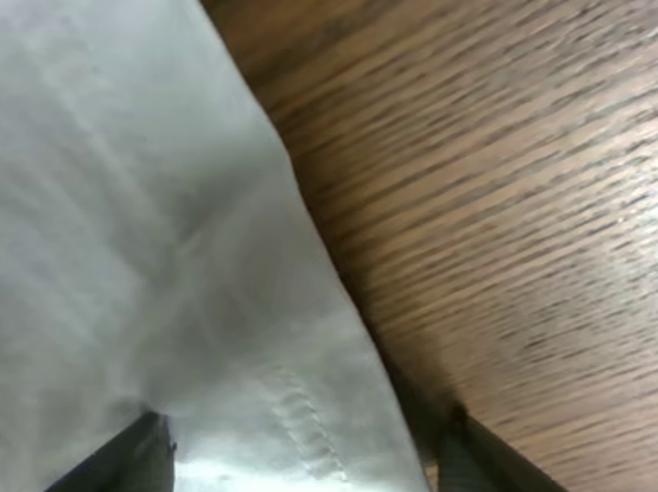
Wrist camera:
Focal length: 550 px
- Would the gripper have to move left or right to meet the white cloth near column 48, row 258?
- Left
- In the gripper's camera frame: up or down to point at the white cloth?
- Up
